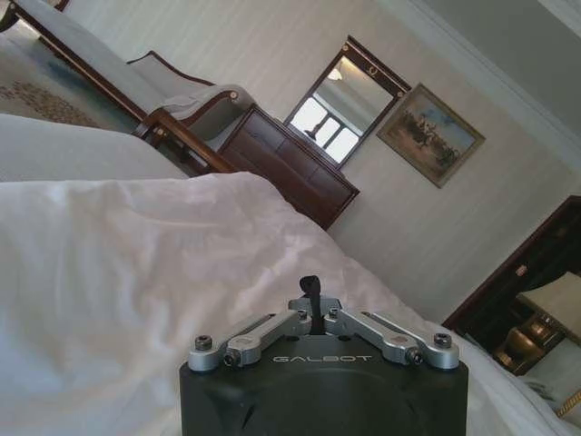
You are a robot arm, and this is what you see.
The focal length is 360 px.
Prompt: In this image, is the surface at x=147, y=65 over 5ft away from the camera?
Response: yes

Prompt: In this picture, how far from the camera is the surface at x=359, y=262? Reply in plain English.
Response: The depth is 11.7ft.

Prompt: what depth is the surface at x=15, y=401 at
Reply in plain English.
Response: Roughly 0.7ft from the viewpoint.

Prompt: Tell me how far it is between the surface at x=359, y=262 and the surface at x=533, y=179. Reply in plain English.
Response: Roughly 5.9ft in a straight line.

